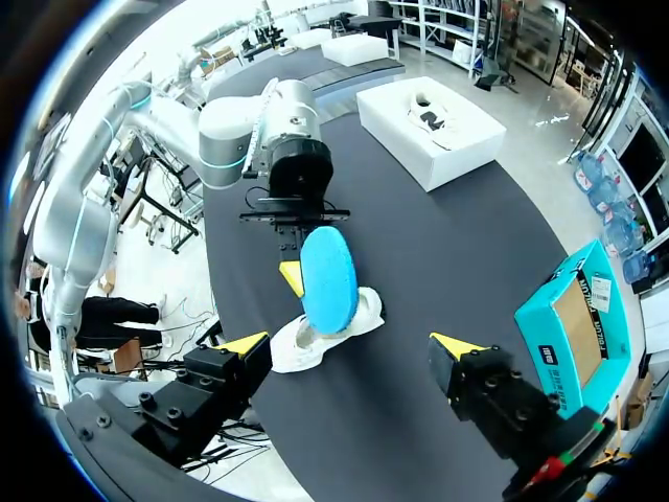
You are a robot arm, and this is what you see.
Out of the spot at (x=518, y=270) and the spot at (x=376, y=164), which one is the farther away? My answer is the spot at (x=376, y=164).
Is the spot at (x=297, y=212) farther from the camera than the spot at (x=224, y=331)? no
Which object, the spot at (x=315, y=351) or the spot at (x=420, y=289), has more distance to the camera? That's the spot at (x=420, y=289).
What's the z-distance of the spot at (x=398, y=367) from the camera? It's 42.4 centimeters away.
If you measured straight from the spot at (x=297, y=212) to the spot at (x=420, y=289) with a ruler, what would you get? Around 34.1 centimeters, point to point.
